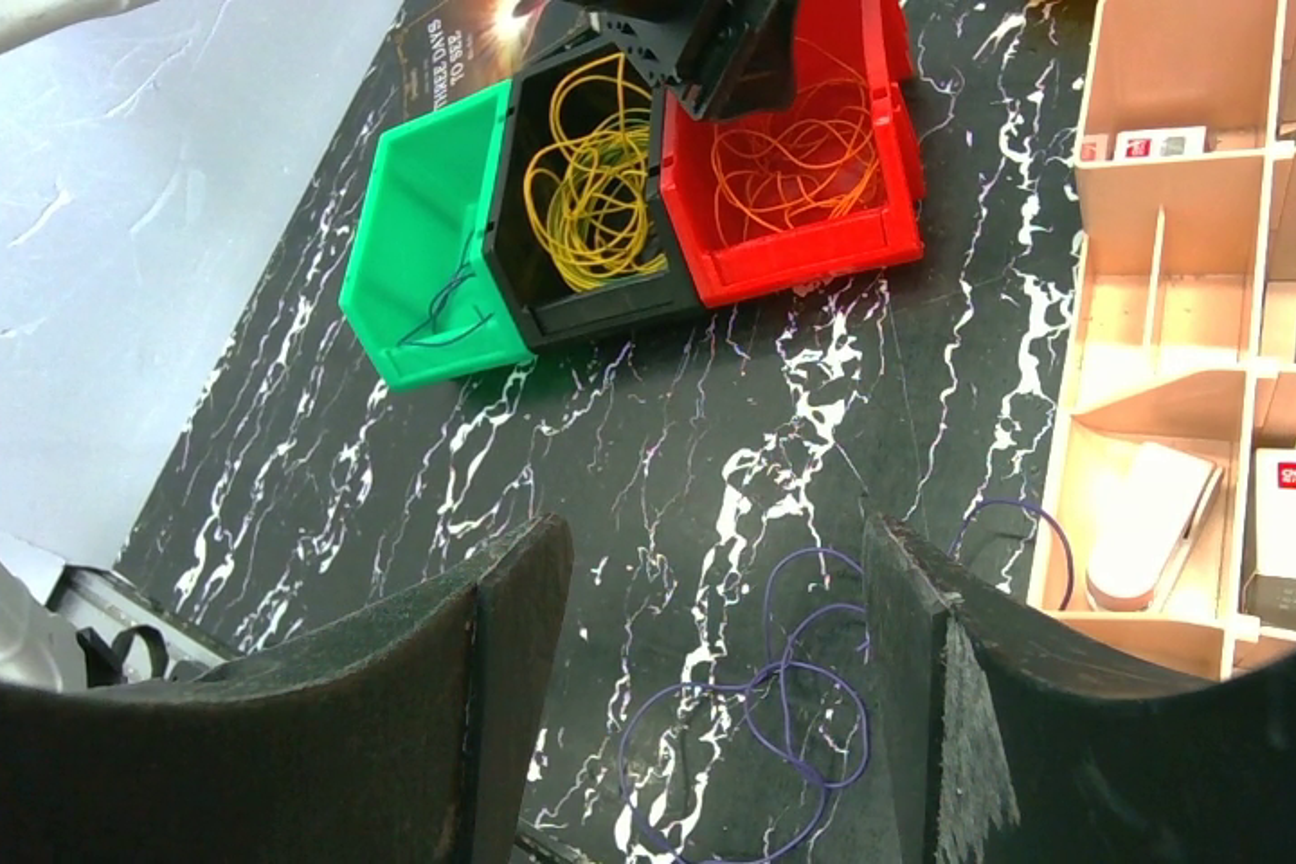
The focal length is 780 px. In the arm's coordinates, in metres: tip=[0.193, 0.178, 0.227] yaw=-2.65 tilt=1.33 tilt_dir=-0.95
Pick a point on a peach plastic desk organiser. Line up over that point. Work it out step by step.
Peach plastic desk organiser: pixel (1224, 247)
Spot straight below the gripper: (969, 671)
Offset right in the picture ≈ 0.127 m
Offset up in the picture ≈ 0.149 m
Picture right, in the arm's axes = (cos(yaw), sin(yaw)) = (cos(-2.65), sin(-2.65)) = (-0.882, -0.472)
Picture up, in the arm's axes = (-sin(yaw), cos(yaw)) = (0.472, -0.882)
Move = offset right × picture right + offset up × picture up = 0.127 × (-0.882, -0.472) + 0.149 × (0.472, -0.882) = (-0.042, -0.191) m
Target = tip + move = (0.193, 0.178) + (-0.042, -0.191) = (0.151, -0.013) m
Length of the move = √((-0.042)² + (-0.191)²) = 0.196 m
Lined up already (within 0.02 m)? 0.196 ≥ 0.02, so no
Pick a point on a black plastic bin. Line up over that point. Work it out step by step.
Black plastic bin: pixel (562, 315)
Spot straight below the gripper: (969, 671)
Offset right in the picture ≈ -0.199 m
Offset up in the picture ≈ 0.209 m
Picture right, in the arm's axes = (cos(yaw), sin(yaw)) = (cos(-2.65), sin(-2.65)) = (-0.882, -0.472)
Picture up, in the arm's axes = (-sin(yaw), cos(yaw)) = (0.472, -0.882)
Move = offset right × picture right + offset up × picture up = -0.199 × (-0.882, -0.472) + 0.209 × (0.472, -0.882) = (0.274, -0.090) m
Target = tip + move = (0.193, 0.178) + (0.274, -0.090) = (0.467, 0.088) m
Length of the move = √(0.274² + (-0.090)²) = 0.288 m
Lined up already (within 0.02 m)? 0.288 ≥ 0.02, so no
